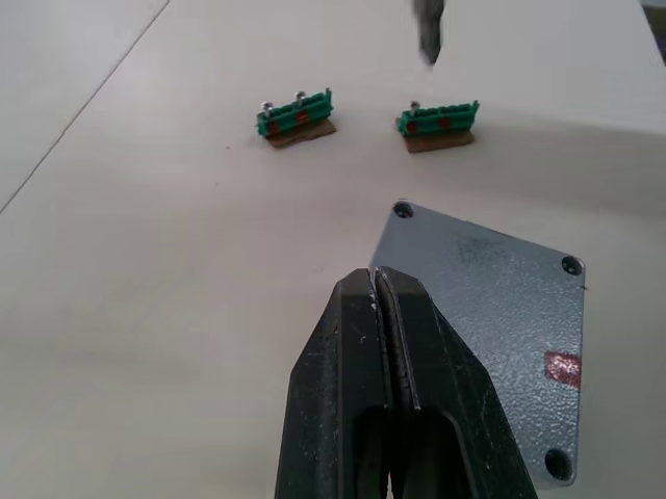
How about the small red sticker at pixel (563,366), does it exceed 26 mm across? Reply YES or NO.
NO.
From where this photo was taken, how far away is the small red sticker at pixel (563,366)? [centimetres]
12
